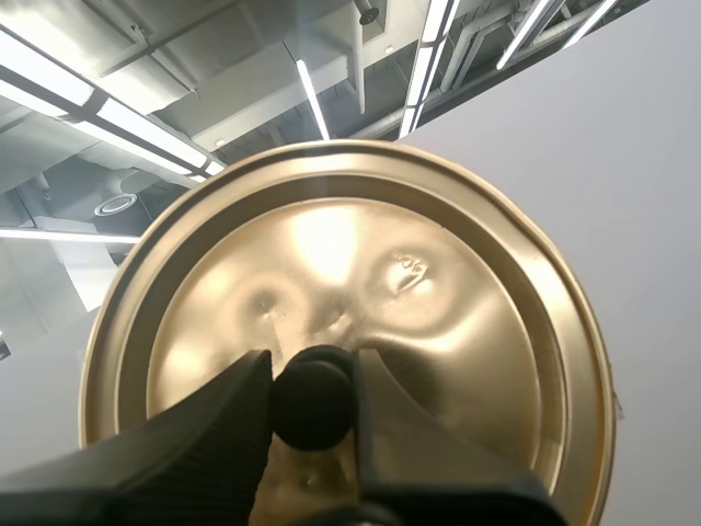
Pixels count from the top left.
Find the distance between the spot at <458, 300> and the camera. I need it in meters. A rough figure will do. Tell me briefly.

The depth of the spot at <458, 300> is 0.14 metres.

Identify the one closer to the camera: the spot at <483, 153> or the spot at <356, 117>. Use a full sentence.

In the comparison between the spot at <483, 153> and the spot at <356, 117>, the closer to the camera is the spot at <483, 153>.

Which sits closer to the camera, the spot at <666, 69> or the spot at <238, 114>, in this frame? Use a full sentence.

Comparing the spot at <666, 69> and the spot at <238, 114>, the smaller distance from the camera belongs to the spot at <666, 69>.

Find the distance between the spot at <19, 298> and the camera. I need it in meters. A rough figure will do. Use a full sentence.

The range from the camera to the spot at <19, 298> is 2.88 metres.

Are the camera and the spot at <496, 106> more than 0.2 metres apart?

Yes.

